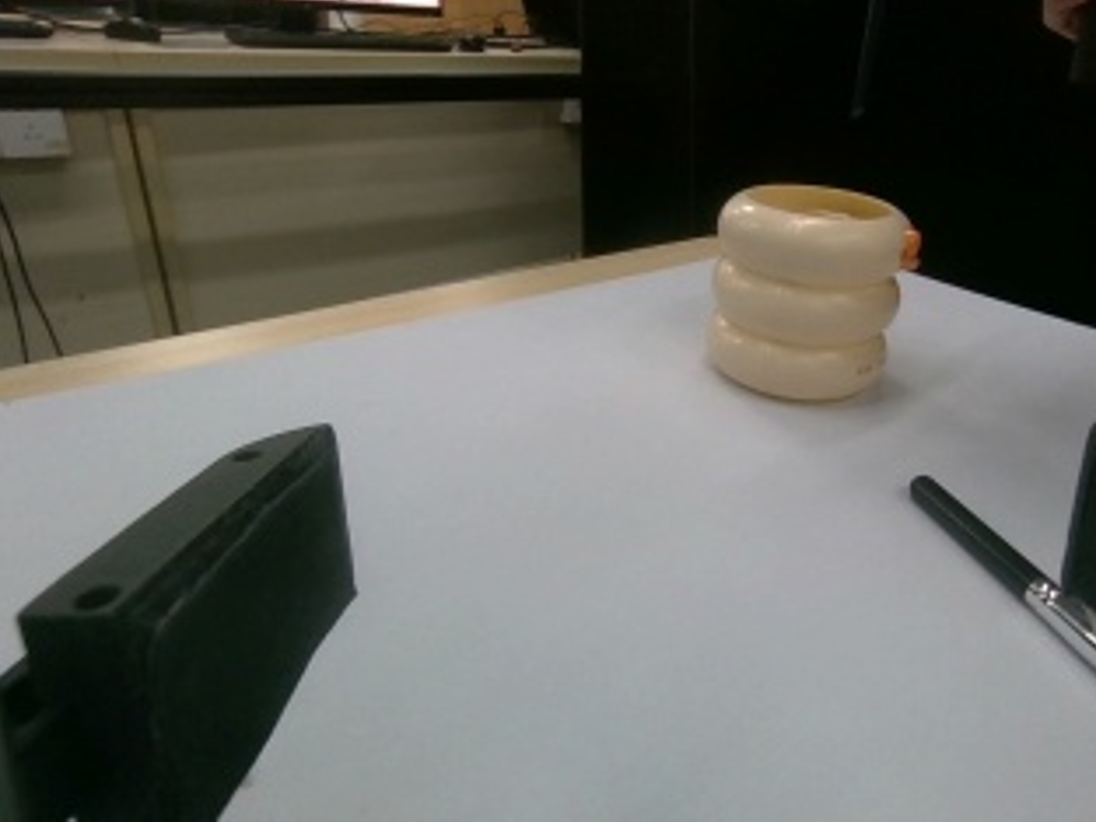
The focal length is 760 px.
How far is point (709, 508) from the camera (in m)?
0.319
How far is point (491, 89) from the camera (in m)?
1.254
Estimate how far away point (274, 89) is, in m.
1.030
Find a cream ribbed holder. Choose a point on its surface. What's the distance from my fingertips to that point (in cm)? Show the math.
Where the fingertips would meet: pixel (692, 453), depth ≈ 11.4 cm
Cream ribbed holder: pixel (821, 243), depth ≈ 36.7 cm
Forward = object depth − fingertip depth = 36.7 − 11.4 = 25.3 cm
Right of the fingertips ≈ 8.4 cm
Down from the fingertips ≈ -8.5 cm
Straight-line distance = √(forward² + right² + down²) = √(25.3² + 8.4² + (-8.5)²) = 28.0 cm
